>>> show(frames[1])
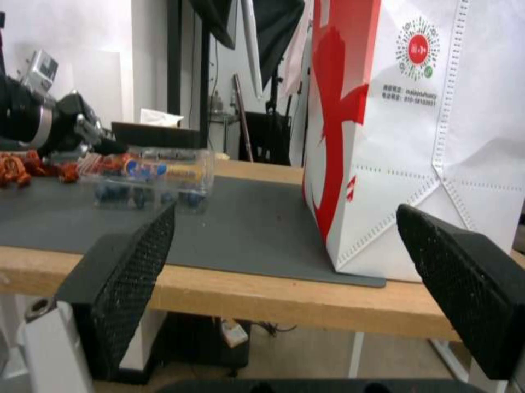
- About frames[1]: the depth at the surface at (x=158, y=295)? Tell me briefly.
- I'd estimate 25.4 cm.
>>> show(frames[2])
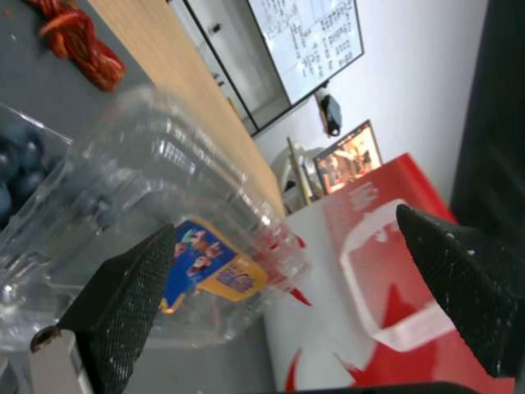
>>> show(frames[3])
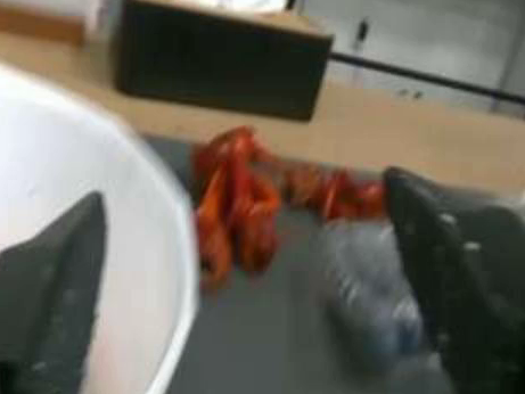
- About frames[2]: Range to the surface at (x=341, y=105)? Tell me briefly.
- 316.8 cm from the camera.
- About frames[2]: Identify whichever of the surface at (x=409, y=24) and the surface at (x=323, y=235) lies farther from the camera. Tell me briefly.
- That's the surface at (x=409, y=24).
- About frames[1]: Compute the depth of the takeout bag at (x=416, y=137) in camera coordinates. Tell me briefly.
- Close to 26.3 cm.
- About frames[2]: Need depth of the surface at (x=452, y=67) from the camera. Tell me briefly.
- About 303.8 cm.
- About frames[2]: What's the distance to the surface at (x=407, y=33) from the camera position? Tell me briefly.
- Roughly 272.2 cm.
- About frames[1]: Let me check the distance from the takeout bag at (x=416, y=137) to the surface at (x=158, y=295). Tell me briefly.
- Straight line: 27.9 cm.
